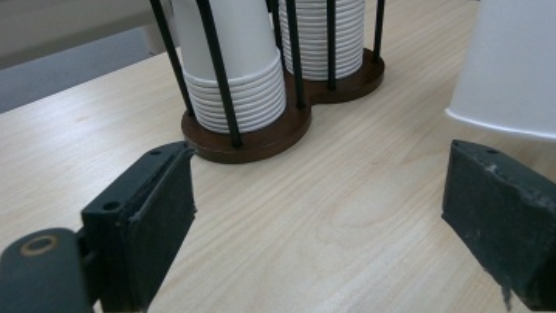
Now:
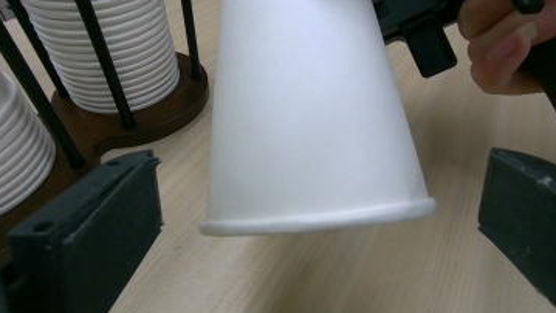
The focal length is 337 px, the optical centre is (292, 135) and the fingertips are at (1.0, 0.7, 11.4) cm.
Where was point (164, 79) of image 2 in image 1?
[356, 59]
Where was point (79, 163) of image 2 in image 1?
[302, 106]
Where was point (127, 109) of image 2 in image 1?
[334, 76]
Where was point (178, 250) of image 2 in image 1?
[376, 164]
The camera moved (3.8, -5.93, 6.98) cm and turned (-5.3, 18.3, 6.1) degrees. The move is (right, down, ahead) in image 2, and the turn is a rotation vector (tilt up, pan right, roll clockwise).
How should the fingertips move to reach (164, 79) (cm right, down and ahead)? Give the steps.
Match in image 1: (356, 59)
Lens distortion: small
Corrected for the turn = (356, 59) rotated by (5.3, -18.3, -6.1) degrees = (237, 25)
Disparity in x = 237 − 164 = 73 px
Pixels from centre = 237 − 292 = -55 px
Depth = (focal length × move right − pixels from centre × move ahead) ÷ disparity = (337 × 3.8 − (-55) × 6.98) ÷ 73 = (1280.6 − (-383.9)) ÷ 73 = 1664.5 ÷ 73 = 22.8 cm
Right of the camera = (x − centre x) × depth ÷ focal length = (164 − 292) × 22.8 ÷ 337 = -8.7 cm
Down from the camera = (y − centre y) × depth ÷ focal length = (79 − 135) × 22.8 ÷ 337 = -3.8 cm
Offset = (right, down, depth) − fingertips = (-8.7, -3.8, 22.8) − (1.0, 0.7, 11.4) = (-9.7, -4.5, 11.4) cm
Between the fingers? no
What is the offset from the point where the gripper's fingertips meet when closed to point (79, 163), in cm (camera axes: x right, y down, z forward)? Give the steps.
Match in image 1: (302, 106)
Lens distortion: small
Corrected for the turn = (302, 106) rotated by (5.3, -18.3, -6.1) degrees = (186, 77)
Disparity in x = 186 − 79 = 107 px
Pixels from centre = 186 − 292 = -106 px
Depth = (focal length × move right − pixels from centre × move ahead) ÷ disparity = (337 × 3.8 − (-106) × 6.98) ÷ 107 = (1280.6 − (-739.88)) ÷ 107 = 2020.48 ÷ 107 = 18.9 cm
Right of the camera ≈ -12.1 cm
Down from the camera ≈ 1.6 cm
Offset = (right, down, depth) − fingertips = (-12.1, 1.6, 18.9) − (1.0, 0.7, 11.4) = (-13.1, 0.9, 7.5) cm
Between the fingers? no
